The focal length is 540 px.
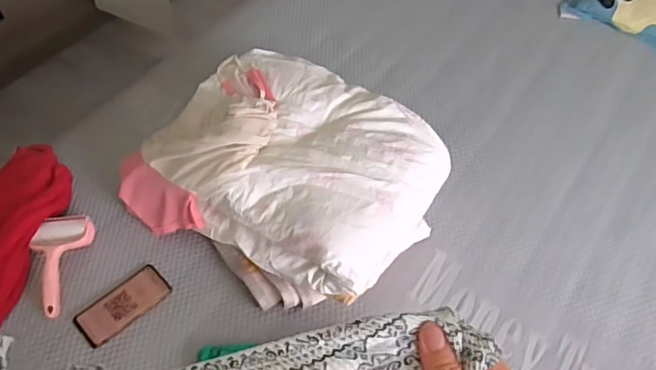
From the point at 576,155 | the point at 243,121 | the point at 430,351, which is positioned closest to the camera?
the point at 430,351

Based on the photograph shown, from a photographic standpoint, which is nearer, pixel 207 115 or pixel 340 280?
pixel 340 280

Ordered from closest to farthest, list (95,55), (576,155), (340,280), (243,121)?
1. (340,280)
2. (243,121)
3. (576,155)
4. (95,55)

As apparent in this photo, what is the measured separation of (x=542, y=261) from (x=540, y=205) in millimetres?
129

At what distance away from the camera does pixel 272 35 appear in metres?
1.329

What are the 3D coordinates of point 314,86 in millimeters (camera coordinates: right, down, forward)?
(-27, -192, 1047)

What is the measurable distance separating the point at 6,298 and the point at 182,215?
0.331 meters

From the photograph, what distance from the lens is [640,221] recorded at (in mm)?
1110

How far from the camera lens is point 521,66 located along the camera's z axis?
4.462 ft

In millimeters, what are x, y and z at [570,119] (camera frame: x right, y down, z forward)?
(552, -150, 1244)

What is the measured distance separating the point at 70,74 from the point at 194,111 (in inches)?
47.22

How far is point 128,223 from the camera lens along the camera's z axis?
3.342 ft

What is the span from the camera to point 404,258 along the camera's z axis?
1009mm

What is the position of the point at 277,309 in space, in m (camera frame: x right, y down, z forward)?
(-0.086, 0.213, 0.917)

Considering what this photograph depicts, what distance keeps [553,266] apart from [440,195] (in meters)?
0.248

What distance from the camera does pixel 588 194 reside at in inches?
44.59

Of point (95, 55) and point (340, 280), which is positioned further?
point (95, 55)

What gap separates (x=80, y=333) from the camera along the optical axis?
887mm

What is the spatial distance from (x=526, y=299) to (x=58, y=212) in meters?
0.880

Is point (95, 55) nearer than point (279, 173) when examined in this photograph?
No

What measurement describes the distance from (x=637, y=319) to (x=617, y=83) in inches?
23.91

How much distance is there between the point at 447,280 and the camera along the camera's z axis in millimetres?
991

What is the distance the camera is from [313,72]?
1.080 meters
